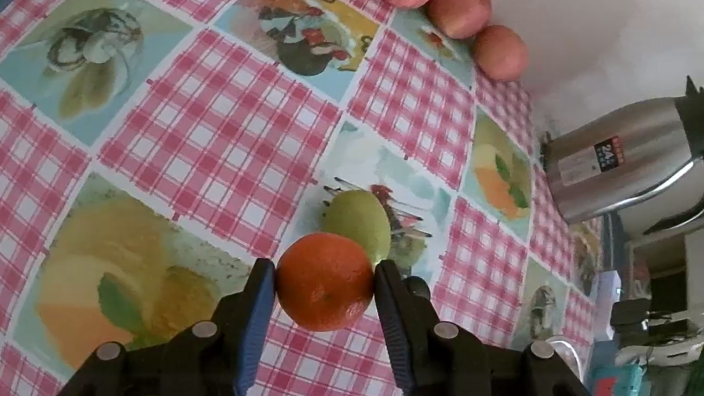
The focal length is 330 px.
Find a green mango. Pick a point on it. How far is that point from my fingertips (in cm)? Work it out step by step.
Where the fingertips would meet: pixel (320, 266), depth: about 13.1 cm
Green mango: pixel (356, 215), depth: about 18.0 cm
Forward = object depth - fingertip depth = 18.0 - 13.1 = 4.9 cm
Right of the fingertips: about 1.9 cm
Down from the fingertips: about -1.5 cm
Distance = sqrt(forward^2 + right^2 + down^2) = sqrt(4.9^2 + 1.9^2 + (-1.5)^2) = 5.5 cm
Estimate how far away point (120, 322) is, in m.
0.139
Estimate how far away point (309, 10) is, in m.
0.255
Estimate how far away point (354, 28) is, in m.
0.271
